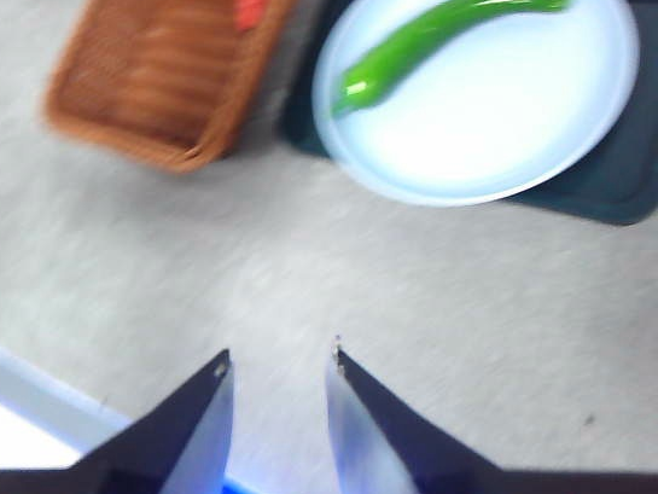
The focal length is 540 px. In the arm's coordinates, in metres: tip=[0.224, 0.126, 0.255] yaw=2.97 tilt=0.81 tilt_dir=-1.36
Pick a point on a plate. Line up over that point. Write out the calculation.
Plate: at (525, 115)
Going straight down, the gripper lands at: (417, 427)
Offset right in the picture ≈ 0.089 m
Offset up in the picture ≈ 0.196 m
Picture right, in the arm's axes = (cos(yaw), sin(yaw)) = (cos(2.97), sin(2.97)) = (-0.985, 0.171)
Picture up, in the arm's axes = (-sin(yaw), cos(yaw)) = (-0.171, -0.985)
Move = offset right × picture right + offset up × picture up = 0.089 × (-0.985, 0.171) + 0.196 × (-0.171, -0.985) = (-0.121, -0.178) m
Target = tip + move = (0.224, 0.126) + (-0.121, -0.178) = (0.103, -0.052) m
Length of the move = √((-0.121)² + (-0.178)²) = 0.215 m
Lined up before moving (within 0.02 m)? 0.215 ≥ 0.02, so no
